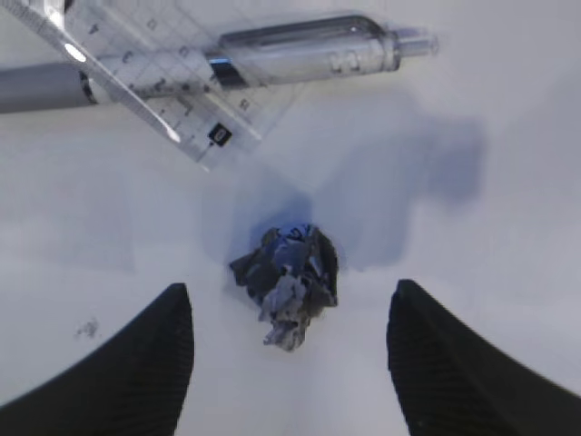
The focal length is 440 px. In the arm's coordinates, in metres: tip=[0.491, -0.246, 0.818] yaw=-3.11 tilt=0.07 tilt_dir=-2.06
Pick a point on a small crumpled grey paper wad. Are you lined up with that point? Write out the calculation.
Small crumpled grey paper wad: at (289, 283)
Where the gripper would land: (287, 294)
Error right in the picture ≈ 0.001 m
Error up in the picture ≈ 0.003 m
Picture right, in the arm's axes = (cos(yaw), sin(yaw)) = (cos(-3.11), sin(-3.11)) = (-1.000, -0.032)
Picture up, in the arm's axes = (-sin(yaw), cos(yaw)) = (0.032, -1.000)
Move = error right × picture right + error up × picture up = 0.001 × (-1.000, -0.032) + 0.003 × (0.032, -1.000) = (-0.001, -0.003) m
Goal = tip + move = (0.491, -0.246) + (-0.001, -0.003) = (0.490, -0.249) m
Distance to move = √((-0.001)² + (-0.003)²) = 0.003 m
Lined up (within 0.02 m)? 0.003 < 0.02, so yes
